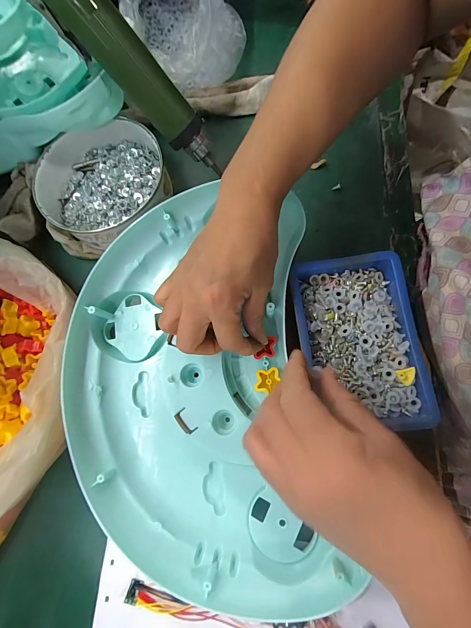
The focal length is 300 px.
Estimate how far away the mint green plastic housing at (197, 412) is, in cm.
25.7
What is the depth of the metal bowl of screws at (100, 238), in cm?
32.6
